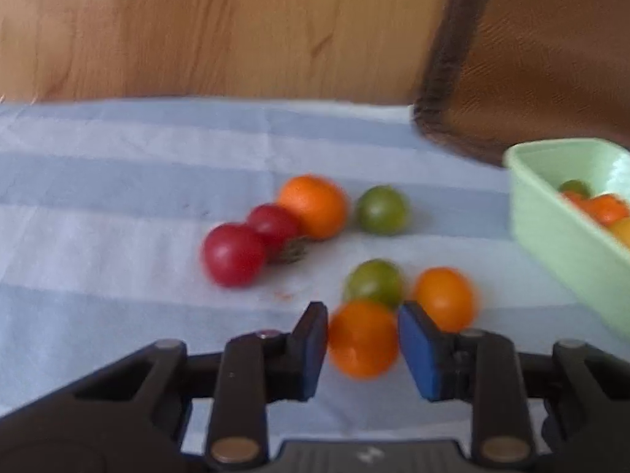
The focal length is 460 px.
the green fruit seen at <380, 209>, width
~3.0 cm
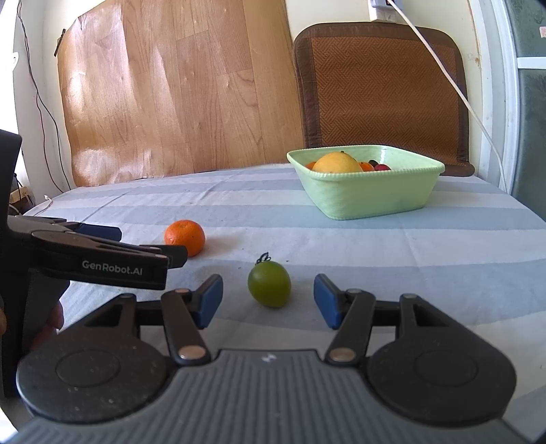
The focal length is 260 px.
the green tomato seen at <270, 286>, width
~3.0 cm
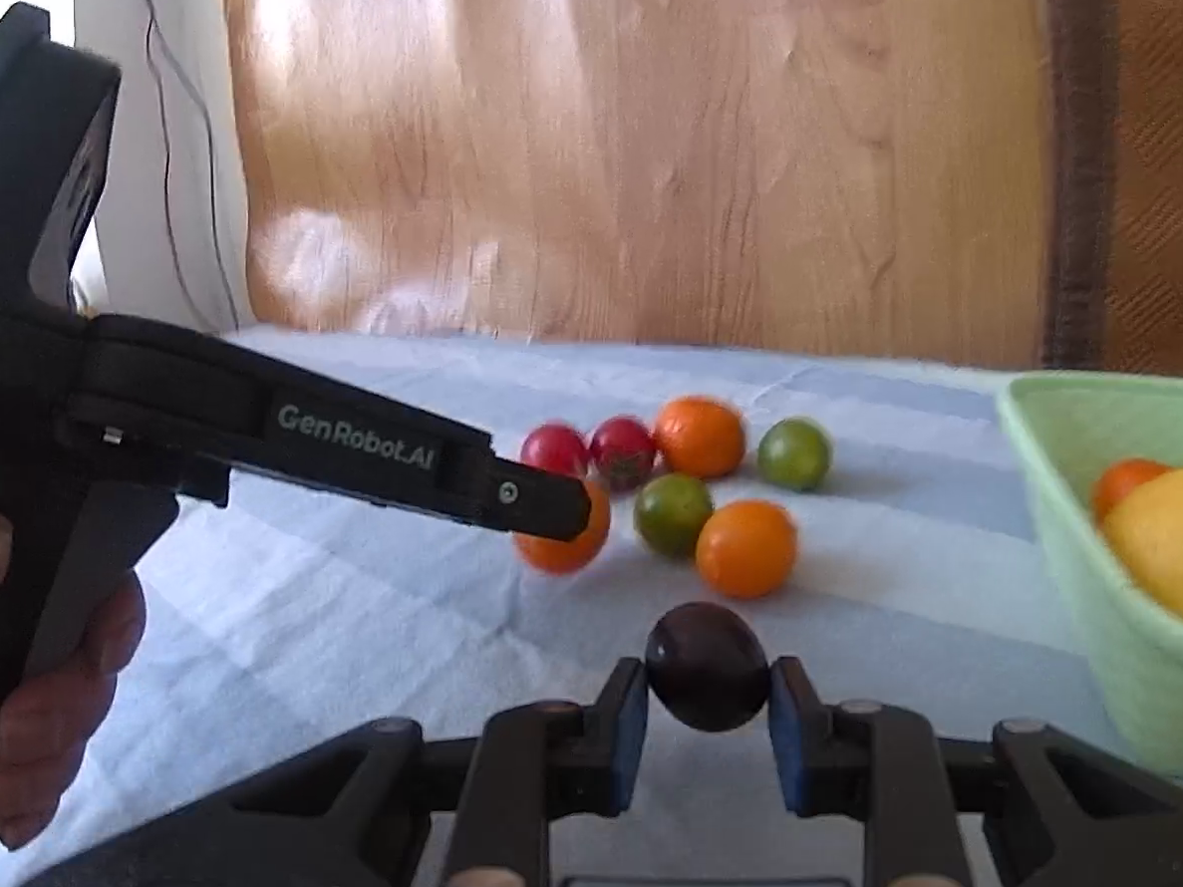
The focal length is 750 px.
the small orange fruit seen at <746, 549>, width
~3.1 cm
